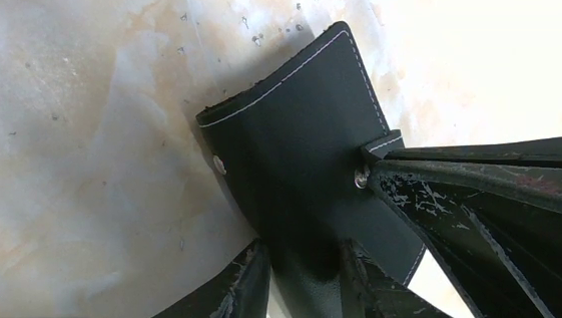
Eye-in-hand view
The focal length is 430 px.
The point at (x=124, y=301) lies at roughly 12.2 centimeters from the camera.
Along the camera's viewing axis, the point at (x=448, y=101) is 23.6 centimeters out.
A straight line from the point at (x=298, y=251) to the point at (x=124, y=301) would be 5.5 centimeters long.
From where the picture was taken, the point at (x=487, y=303) is about 12.7 centimeters away.
Relative to the camera, the point at (x=365, y=277) sits at a depth of 10.2 centimeters.
The point at (x=298, y=251) lies at roughly 14.3 centimeters from the camera.
The point at (x=208, y=252) appears at a camera distance of 14.0 centimeters.
The estimated depth of the point at (x=180, y=293) from the camera is 13.3 centimeters.
